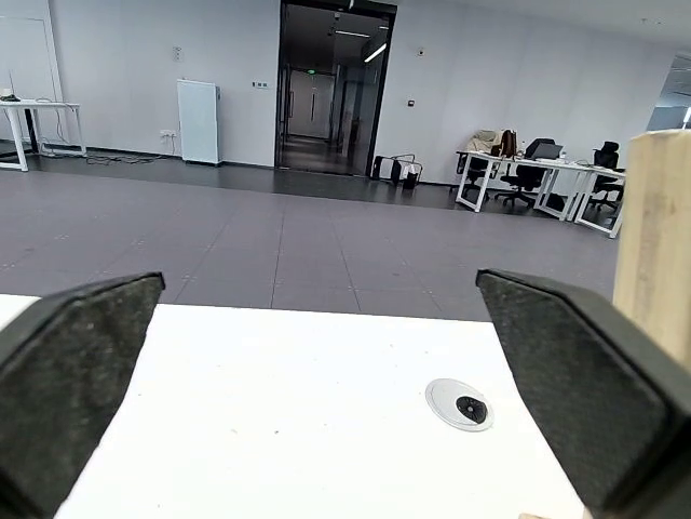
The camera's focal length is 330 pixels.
Checking: how far is pixel (300, 444) from my camera right now, in metres? Number only. -> 0.239
Checking: how far is pixel (121, 289) from my camera right now, in metres? Number only. -> 0.079
Checking: how far is pixel (292, 317) from my camera right now, in metres? Number only. -> 0.383
Checking: how far is pixel (393, 403) from my camera right now, in metres? Number only. -> 0.284
Checking: how far is pixel (496, 473) from my camera right now, in metres? Number only. -> 0.237
